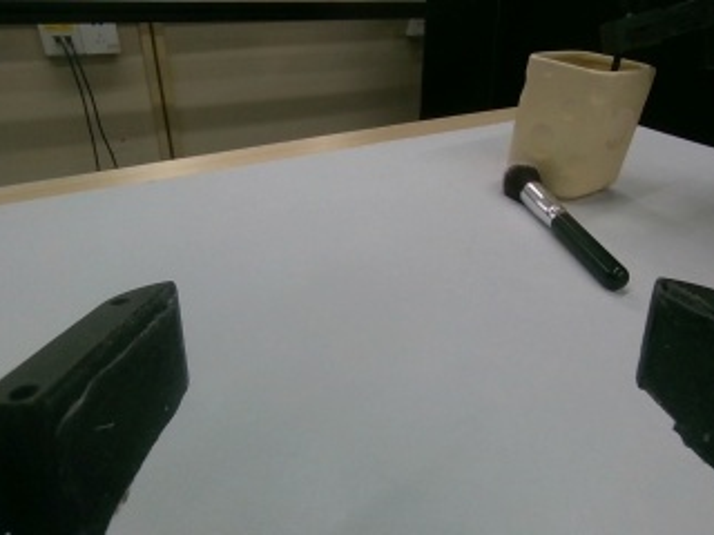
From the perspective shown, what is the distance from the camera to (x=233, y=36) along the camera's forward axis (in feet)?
4.705

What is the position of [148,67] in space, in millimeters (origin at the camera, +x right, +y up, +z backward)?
(-579, 554, -1346)

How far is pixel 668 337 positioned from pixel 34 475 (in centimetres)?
9.5

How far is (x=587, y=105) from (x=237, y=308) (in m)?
0.305

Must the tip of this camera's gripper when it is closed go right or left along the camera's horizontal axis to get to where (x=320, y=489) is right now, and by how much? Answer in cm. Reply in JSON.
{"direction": "left", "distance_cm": 2.6}

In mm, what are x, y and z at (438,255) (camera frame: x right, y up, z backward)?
(57, 8, -337)

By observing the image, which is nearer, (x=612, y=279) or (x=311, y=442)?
(x=311, y=442)

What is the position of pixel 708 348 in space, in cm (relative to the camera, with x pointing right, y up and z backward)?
(5.3, -1.2, -7.2)

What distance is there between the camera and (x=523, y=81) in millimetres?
1179

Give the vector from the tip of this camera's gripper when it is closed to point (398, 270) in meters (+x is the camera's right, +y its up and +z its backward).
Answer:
(0.016, 0.005, -0.206)

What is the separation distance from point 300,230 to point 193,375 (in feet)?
0.499

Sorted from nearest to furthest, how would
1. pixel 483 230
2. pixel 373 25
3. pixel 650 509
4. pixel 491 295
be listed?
1. pixel 650 509
2. pixel 491 295
3. pixel 483 230
4. pixel 373 25

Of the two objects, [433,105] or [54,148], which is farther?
[433,105]

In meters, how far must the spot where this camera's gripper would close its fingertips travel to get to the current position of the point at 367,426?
0.119

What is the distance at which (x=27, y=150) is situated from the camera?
1.265m

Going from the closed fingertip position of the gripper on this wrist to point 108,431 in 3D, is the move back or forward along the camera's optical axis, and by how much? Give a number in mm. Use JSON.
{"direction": "back", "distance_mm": 43}

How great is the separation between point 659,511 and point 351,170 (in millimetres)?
353

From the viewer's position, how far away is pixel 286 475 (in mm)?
193

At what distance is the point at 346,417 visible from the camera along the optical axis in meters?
0.217

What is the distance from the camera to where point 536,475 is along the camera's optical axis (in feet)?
0.644

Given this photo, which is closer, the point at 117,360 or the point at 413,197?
the point at 117,360

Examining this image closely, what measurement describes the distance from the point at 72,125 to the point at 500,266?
1.345 m

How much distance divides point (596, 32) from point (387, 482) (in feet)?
3.591

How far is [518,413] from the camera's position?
0.224m

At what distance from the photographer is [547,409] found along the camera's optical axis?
226 mm

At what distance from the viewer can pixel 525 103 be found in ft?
1.355

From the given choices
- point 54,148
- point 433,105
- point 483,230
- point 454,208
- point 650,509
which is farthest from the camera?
point 433,105
